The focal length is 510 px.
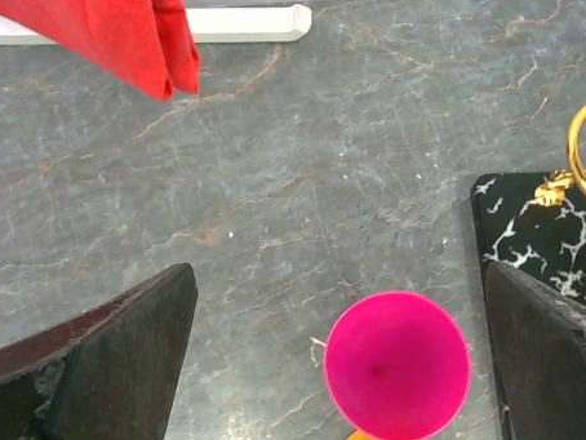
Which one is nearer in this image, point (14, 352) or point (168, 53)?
point (14, 352)

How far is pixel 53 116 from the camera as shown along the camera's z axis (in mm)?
532

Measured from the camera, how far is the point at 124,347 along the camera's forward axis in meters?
0.105

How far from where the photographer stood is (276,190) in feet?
1.616

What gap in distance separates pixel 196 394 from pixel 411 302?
0.229 m

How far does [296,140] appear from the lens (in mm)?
508

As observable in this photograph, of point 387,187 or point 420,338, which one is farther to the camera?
point 387,187

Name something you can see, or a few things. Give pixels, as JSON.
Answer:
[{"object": "pink wine glass", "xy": [396, 364]}]

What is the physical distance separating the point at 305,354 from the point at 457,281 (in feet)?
0.503

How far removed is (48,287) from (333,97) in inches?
12.80

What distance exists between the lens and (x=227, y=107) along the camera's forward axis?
524 millimetres

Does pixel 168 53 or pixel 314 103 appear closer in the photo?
pixel 168 53

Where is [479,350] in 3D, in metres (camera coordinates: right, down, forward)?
(0.166, 0.116, 0.435)

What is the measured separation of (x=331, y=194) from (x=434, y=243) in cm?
10.9

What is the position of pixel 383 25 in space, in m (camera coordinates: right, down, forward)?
(0.101, -0.216, 0.545)

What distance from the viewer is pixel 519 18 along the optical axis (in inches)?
21.24

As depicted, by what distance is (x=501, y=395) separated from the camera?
0.415 metres

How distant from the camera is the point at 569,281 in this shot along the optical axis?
1.407ft
